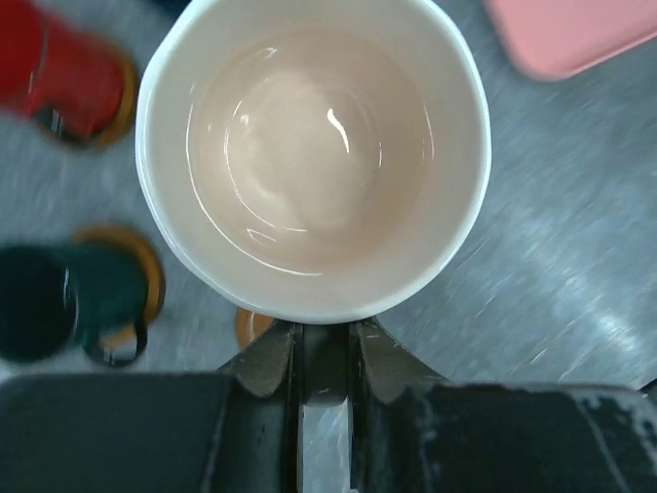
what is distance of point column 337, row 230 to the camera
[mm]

138 millimetres.

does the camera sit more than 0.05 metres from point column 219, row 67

Yes.

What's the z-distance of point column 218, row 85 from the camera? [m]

Roughly 0.117 metres from the viewpoint.

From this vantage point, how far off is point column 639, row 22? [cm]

It's 29.8 centimetres away.

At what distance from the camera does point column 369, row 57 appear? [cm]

Estimated at 12.1 centimetres.

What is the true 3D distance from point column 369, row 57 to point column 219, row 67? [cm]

About 4.4 centimetres, straight-line.

